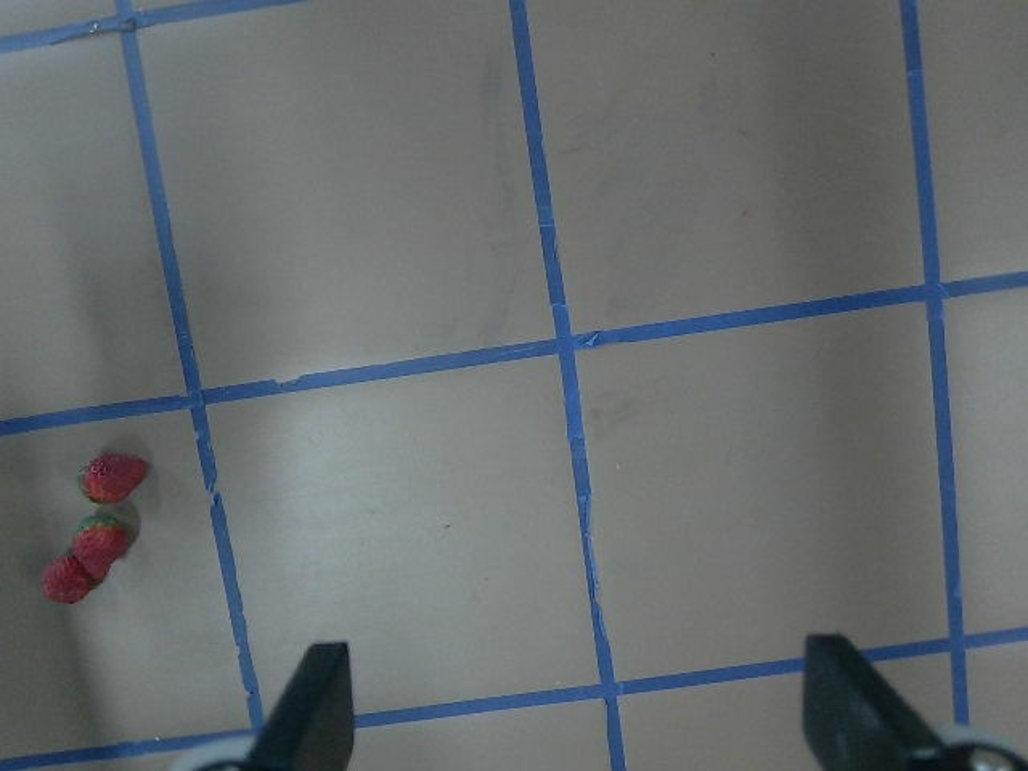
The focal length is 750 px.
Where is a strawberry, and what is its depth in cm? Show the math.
Pixel: (108, 481)
Edges: (114, 455), (114, 501)
Size in the image = 501 - 455 = 46 px
Real size ≈ 2.9 cm
Distance = focal length × real size / size in the image = 750 × 2.9 / 46 = 47.3 cm
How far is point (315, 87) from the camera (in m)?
0.461
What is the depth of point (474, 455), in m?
0.490
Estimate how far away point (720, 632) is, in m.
0.504
